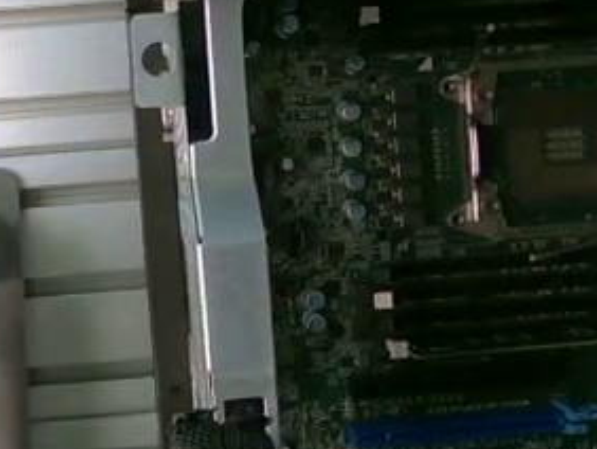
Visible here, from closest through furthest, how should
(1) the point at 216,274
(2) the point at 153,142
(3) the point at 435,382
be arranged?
(1) the point at 216,274
(2) the point at 153,142
(3) the point at 435,382

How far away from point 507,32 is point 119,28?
0.165 metres

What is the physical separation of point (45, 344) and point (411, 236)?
16.7 centimetres

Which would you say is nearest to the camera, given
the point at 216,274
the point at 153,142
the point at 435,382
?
the point at 216,274

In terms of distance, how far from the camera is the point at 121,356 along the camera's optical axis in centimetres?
36.7

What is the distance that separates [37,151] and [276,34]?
116mm

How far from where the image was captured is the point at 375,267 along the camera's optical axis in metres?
0.361

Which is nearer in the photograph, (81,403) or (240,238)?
(240,238)

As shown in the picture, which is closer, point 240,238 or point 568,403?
point 240,238

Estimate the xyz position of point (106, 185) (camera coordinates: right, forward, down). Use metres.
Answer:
(-0.085, 0.362, -0.017)

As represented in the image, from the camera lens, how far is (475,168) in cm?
36.2

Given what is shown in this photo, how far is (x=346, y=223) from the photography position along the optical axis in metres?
0.359

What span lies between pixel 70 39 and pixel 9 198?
75 mm

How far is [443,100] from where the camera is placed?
363 mm

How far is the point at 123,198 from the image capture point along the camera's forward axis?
0.363m

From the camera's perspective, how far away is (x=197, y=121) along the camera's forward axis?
217 mm

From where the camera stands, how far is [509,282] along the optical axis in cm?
37.0

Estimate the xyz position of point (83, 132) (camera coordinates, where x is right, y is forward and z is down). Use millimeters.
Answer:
(-95, 359, -41)

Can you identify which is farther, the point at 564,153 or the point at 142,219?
the point at 564,153

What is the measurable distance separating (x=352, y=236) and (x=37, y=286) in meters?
0.140

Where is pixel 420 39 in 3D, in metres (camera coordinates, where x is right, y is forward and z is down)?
(0.050, 0.359, -0.078)

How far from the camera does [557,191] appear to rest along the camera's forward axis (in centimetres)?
37.2

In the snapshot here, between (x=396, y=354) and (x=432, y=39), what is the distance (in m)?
0.132
